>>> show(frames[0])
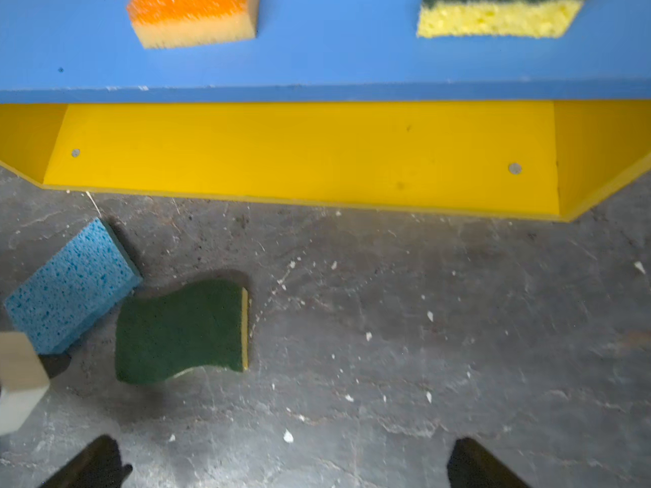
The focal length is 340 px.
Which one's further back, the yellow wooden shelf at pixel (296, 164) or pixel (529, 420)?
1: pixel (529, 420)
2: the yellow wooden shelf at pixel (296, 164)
2
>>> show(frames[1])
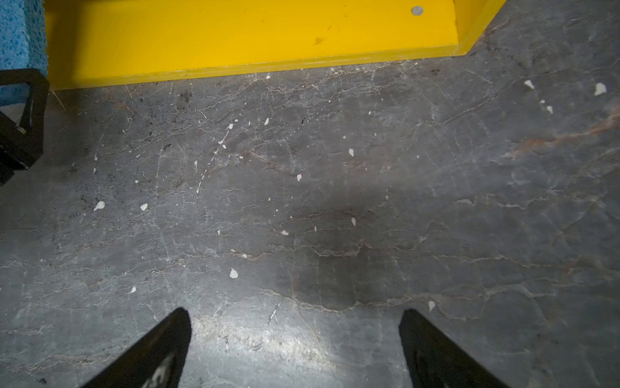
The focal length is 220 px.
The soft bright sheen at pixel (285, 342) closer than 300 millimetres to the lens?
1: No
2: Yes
2
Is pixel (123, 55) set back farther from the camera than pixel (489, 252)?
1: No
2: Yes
2
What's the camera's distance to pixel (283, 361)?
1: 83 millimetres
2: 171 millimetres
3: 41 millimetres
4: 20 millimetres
2
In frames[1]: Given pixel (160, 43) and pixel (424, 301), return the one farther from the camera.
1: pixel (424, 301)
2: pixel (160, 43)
2
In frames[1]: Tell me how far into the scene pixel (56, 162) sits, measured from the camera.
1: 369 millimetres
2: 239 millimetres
2
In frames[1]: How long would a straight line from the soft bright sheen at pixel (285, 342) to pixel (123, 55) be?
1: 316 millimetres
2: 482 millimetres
1
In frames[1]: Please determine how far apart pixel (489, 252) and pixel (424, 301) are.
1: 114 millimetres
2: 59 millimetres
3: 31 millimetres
2
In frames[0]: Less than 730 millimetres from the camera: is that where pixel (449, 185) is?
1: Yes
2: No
1
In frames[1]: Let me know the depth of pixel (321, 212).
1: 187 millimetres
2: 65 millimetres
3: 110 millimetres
1
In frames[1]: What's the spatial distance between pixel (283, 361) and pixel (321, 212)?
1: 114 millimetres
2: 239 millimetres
1
